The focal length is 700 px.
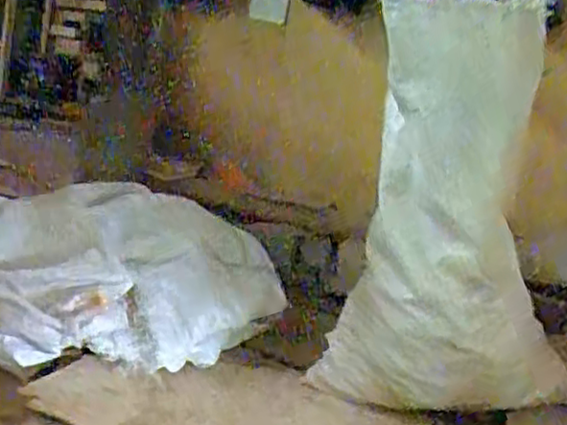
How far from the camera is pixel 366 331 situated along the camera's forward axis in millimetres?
1440

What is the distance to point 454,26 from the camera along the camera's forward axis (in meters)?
1.229

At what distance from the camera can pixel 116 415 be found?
1286 millimetres

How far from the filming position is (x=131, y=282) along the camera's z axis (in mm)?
1347

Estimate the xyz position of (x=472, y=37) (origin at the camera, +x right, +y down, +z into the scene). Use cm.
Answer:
(32.2, -30.0, 125.2)

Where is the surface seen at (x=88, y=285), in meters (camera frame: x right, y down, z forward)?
(-0.387, 0.145, 1.355)

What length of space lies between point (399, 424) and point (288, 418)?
211 millimetres

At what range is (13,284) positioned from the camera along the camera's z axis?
137.8 centimetres

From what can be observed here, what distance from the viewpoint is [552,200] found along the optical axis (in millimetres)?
1336

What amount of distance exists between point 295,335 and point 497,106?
1.946 ft

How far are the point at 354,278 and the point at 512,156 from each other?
0.398 metres

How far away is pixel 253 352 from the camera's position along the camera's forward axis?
4.740 ft

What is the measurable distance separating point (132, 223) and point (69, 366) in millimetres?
372

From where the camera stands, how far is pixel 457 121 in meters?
1.309

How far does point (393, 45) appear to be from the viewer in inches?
47.45

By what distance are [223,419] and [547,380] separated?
599mm

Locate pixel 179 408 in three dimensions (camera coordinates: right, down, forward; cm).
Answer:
(-19.9, 37.6, 132.0)

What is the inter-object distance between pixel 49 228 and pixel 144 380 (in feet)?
1.288
